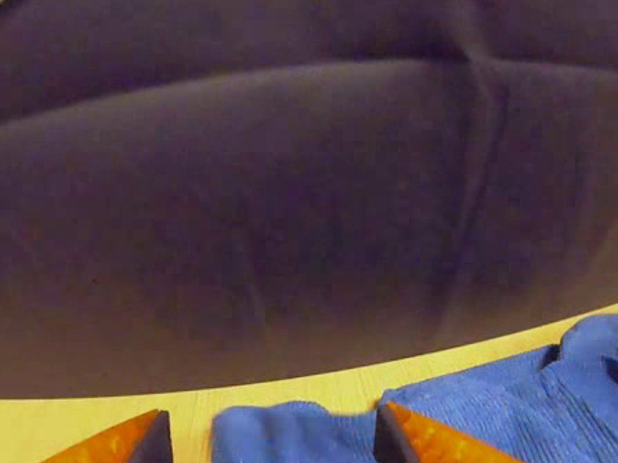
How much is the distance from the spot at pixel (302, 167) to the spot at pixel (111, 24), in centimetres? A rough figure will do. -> About 13 cm, straight-line.
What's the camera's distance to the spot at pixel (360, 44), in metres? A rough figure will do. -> Roughly 0.20 m from the viewpoint.
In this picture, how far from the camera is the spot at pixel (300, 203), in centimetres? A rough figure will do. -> The depth is 25 cm.
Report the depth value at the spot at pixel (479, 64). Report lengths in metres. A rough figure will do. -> 0.21 m or so.
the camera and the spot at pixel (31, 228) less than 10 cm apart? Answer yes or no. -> No
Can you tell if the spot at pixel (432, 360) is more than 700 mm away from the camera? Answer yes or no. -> No
